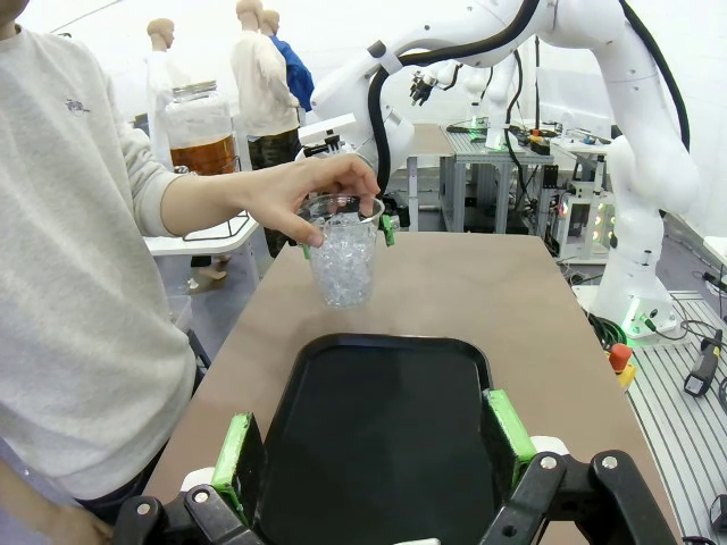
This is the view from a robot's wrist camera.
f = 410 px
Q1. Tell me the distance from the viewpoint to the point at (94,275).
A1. 0.376 m

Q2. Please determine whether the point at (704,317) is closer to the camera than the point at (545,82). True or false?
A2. true

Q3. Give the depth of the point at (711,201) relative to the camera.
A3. 2.514 m

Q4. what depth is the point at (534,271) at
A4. 0.782 m

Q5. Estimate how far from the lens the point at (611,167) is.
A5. 0.701 m

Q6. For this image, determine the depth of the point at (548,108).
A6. 2.275 m

